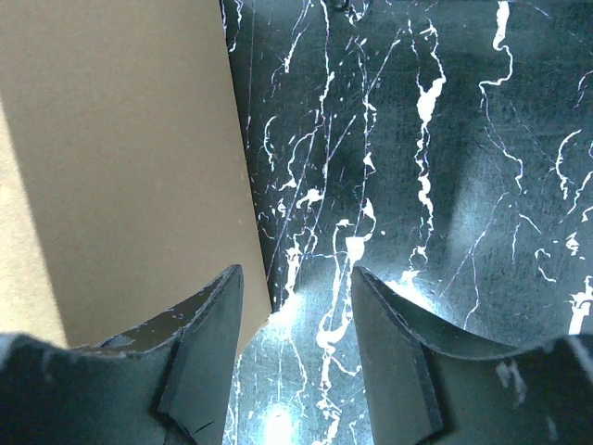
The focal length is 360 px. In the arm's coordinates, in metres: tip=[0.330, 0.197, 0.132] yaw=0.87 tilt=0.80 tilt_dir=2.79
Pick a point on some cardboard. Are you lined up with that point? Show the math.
Cardboard: at (126, 208)
Where the gripper would land if lowered vertically: (352, 232)
Gap right in the image ≈ -0.079 m
Gap up in the image ≈ 0.027 m
Image right, in the arm's axes = (cos(yaw), sin(yaw)) = (cos(0.87), sin(0.87)) = (0.645, 0.764)
Image up, in the arm's axes = (-sin(yaw), cos(yaw)) = (-0.764, 0.645)
Move = gap right × image right + gap up × image up = -0.079 × (0.645, 0.764) + 0.027 × (-0.764, 0.645) = (-0.072, -0.043) m
Goal = tip + move = (0.330, 0.197) + (-0.072, -0.043) = (0.258, 0.154) m
Distance to move = √((-0.072)² + (-0.043)²) = 0.084 m
Lined up (within 0.02 m)? 0.084 ≥ 0.02, so no
